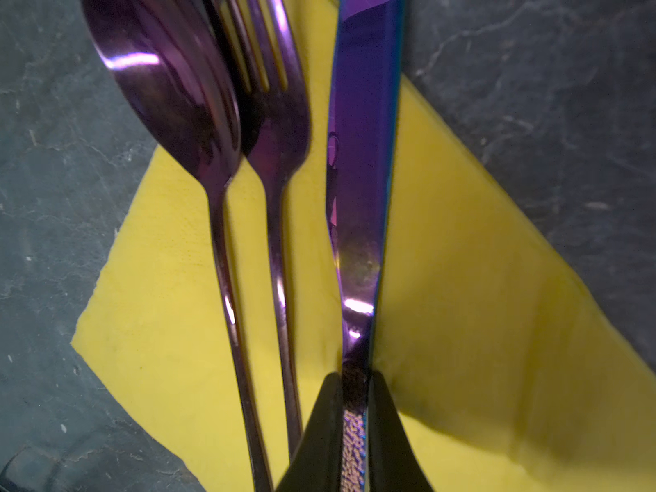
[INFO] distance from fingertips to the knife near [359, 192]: 6.5 cm
